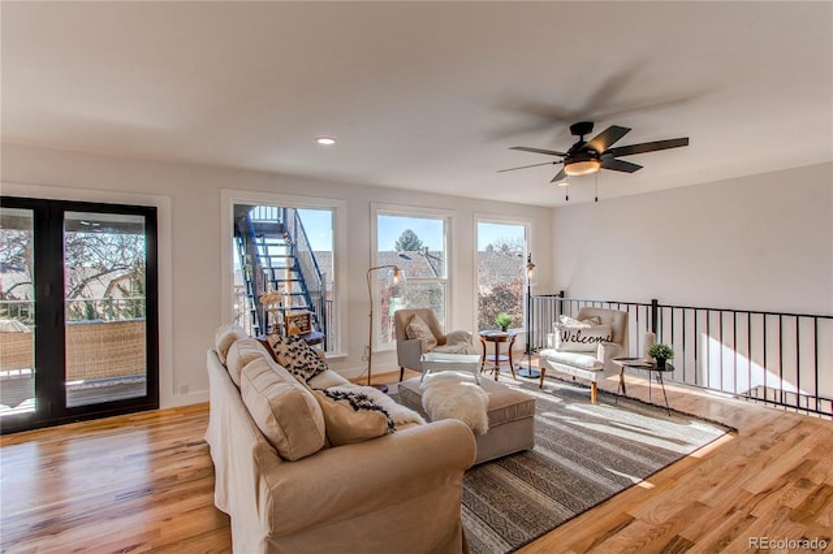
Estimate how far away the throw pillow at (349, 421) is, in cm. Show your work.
Endpoints: (313, 390), (395, 429)
True size ≈ 37.4 cm
Size in the image = sqrt((395 - 313)^2 + (429 - 390)^2) = 91 px
Focal length ≈ 400 px
Depth = focal length * true size / size in the image = 400 * 37.4 / 91 = 164.4 cm
